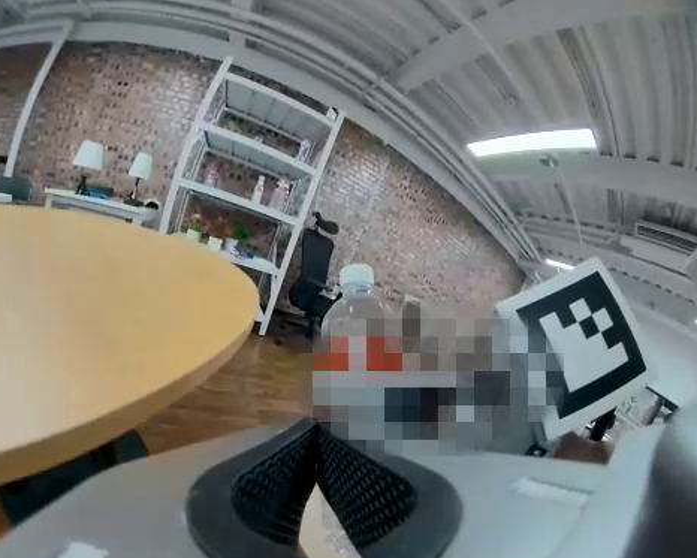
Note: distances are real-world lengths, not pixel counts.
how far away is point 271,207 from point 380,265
Point 271,207 lies at a distance from point 380,265 of about 1.66m.
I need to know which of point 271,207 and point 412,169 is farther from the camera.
Measured from the camera, the farther of point 271,207 and point 412,169 is point 412,169.
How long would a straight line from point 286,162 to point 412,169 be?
The 3D distance between point 286,162 and point 412,169 comes to 1.92m.
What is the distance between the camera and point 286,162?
The camera sees point 286,162 at a depth of 1.57m.
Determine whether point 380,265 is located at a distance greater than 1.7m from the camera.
yep
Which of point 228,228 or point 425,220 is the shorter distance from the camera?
From the camera's viewpoint, the closer of point 228,228 and point 425,220 is point 228,228.
